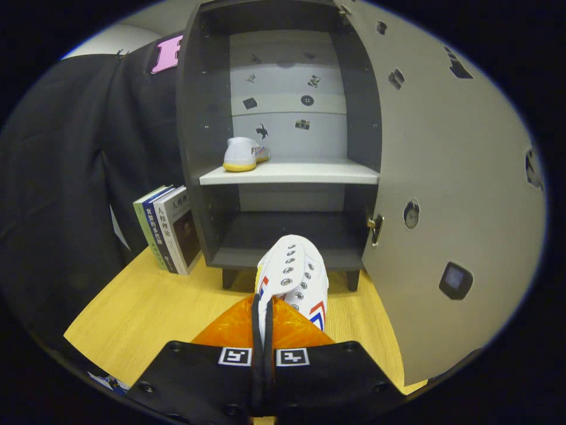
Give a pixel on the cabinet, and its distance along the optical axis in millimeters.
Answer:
(197, 148), 319 millimeters

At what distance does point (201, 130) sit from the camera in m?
0.324

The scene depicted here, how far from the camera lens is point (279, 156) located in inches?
21.87

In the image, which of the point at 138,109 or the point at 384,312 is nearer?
the point at 384,312

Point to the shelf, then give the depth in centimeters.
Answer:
(291,173), 32.8 centimeters

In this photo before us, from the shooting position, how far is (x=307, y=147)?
1.780 feet

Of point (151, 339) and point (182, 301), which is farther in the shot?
point (182, 301)

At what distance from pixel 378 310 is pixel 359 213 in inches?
10.19

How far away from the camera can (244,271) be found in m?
0.477

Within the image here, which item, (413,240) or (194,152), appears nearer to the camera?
(413,240)

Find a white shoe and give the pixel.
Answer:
(294, 277)

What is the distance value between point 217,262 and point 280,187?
31.1cm

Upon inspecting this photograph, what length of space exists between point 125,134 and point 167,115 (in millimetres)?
231

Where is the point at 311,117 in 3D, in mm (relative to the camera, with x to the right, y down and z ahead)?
(87, -317, 499)

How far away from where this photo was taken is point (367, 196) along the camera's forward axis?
14.97 inches

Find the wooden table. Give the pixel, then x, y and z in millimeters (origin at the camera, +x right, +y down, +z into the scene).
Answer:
(144, 313), at (-325, 273, 309)

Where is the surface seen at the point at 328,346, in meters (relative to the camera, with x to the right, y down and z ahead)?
(0.023, 0.070, 0.066)

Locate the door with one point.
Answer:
(450, 195)

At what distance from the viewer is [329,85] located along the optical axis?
44.9cm

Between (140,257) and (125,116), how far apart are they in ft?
2.274

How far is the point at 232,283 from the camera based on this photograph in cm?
43.0

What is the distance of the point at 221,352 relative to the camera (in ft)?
0.196
